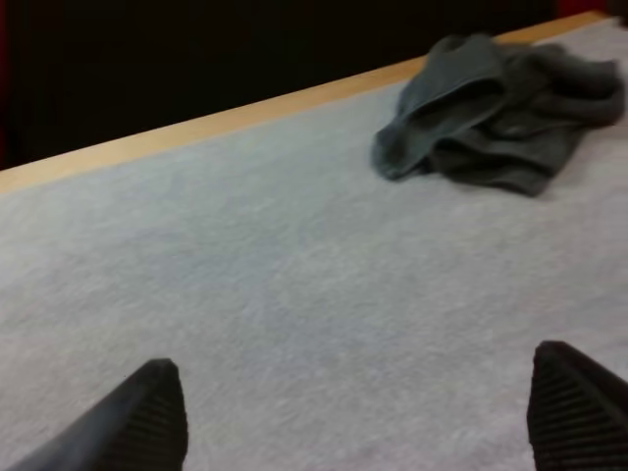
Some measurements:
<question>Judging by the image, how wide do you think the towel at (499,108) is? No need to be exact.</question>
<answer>about 22 cm</answer>
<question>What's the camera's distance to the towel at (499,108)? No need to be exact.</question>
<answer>about 57 cm</answer>
